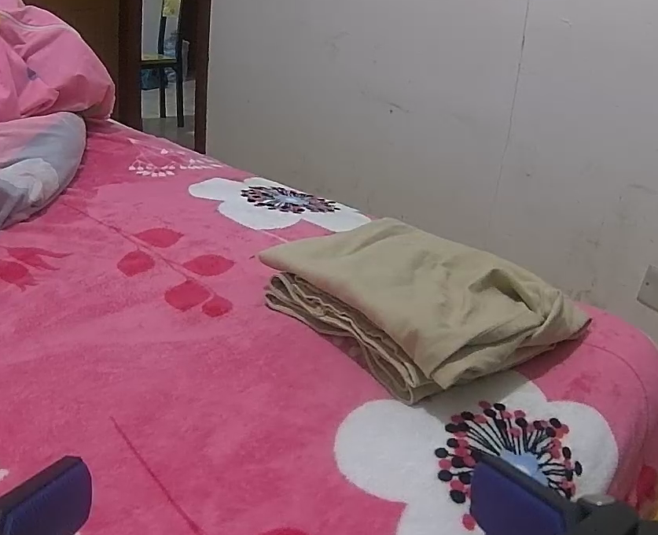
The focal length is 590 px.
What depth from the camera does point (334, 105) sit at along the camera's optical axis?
1714 mm

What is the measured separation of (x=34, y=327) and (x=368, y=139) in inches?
51.10

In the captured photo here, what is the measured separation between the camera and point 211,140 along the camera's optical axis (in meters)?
2.213

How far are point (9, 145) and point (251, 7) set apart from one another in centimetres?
135.2

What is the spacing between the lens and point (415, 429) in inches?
15.92

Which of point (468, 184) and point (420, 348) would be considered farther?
point (468, 184)

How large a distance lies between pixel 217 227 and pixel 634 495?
56.0 cm

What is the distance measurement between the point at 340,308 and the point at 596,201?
3.165ft

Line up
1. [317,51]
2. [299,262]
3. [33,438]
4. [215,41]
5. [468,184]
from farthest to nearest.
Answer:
[215,41] → [317,51] → [468,184] → [299,262] → [33,438]

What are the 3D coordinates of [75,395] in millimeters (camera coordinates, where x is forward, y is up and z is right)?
(407, -95, -192)

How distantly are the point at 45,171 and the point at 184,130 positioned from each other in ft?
8.487

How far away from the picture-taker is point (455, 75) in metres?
1.398

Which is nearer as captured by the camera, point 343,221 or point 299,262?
point 299,262

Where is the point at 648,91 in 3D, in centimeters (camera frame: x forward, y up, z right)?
(106.9, 38.3, 67.6)

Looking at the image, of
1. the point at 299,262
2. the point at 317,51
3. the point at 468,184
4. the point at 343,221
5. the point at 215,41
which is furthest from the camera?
the point at 215,41

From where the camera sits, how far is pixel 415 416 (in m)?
0.419

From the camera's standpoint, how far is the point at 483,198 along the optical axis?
1.434 m

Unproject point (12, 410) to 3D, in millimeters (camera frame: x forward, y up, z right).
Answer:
(380, -103, -235)

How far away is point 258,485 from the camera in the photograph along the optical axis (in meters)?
0.345

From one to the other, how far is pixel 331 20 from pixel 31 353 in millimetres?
1461

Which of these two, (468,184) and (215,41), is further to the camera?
(215,41)

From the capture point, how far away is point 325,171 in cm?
180.3

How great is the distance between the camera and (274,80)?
1.875 m
